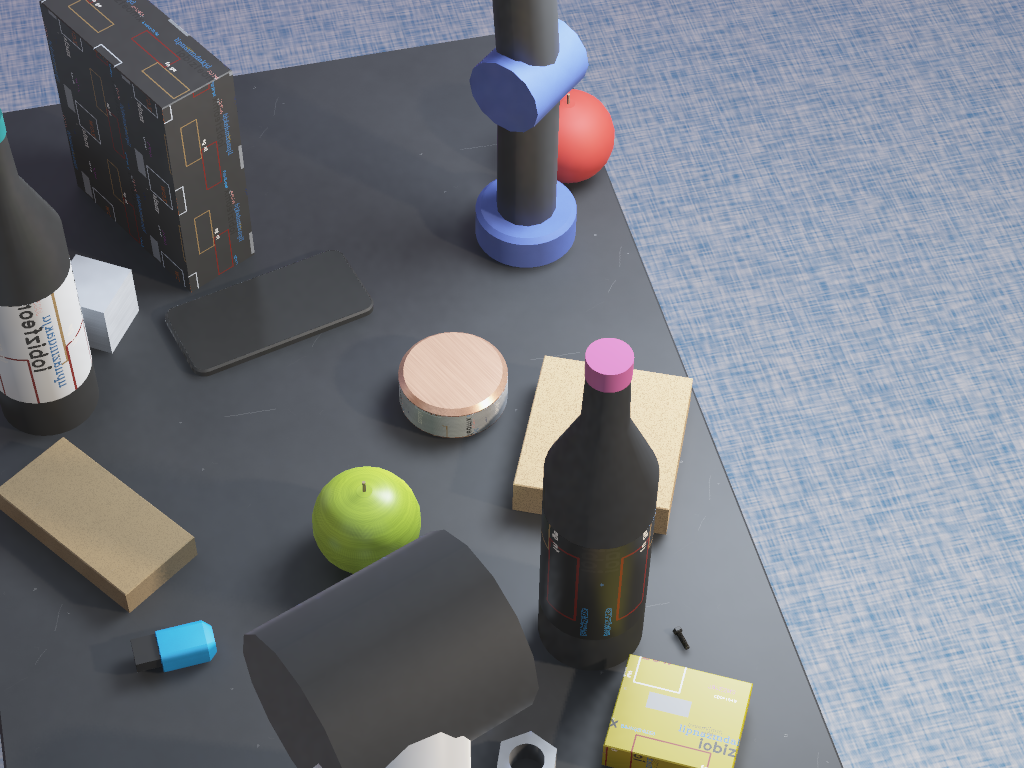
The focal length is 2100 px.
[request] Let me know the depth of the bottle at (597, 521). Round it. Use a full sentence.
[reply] In this image, the depth of the bottle at (597, 521) is roughly 1.4 m.
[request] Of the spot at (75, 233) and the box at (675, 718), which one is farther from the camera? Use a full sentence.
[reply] Between the spot at (75, 233) and the box at (675, 718), the one that lies farther from the camera is the spot at (75, 233).
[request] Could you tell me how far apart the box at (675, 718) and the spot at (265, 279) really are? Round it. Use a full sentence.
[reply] Between the box at (675, 718) and the spot at (265, 279), the distance is 0.5 m.
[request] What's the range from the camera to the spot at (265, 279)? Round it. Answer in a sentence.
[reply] The distance between the camera and the spot at (265, 279) comes out to 1.7 m.
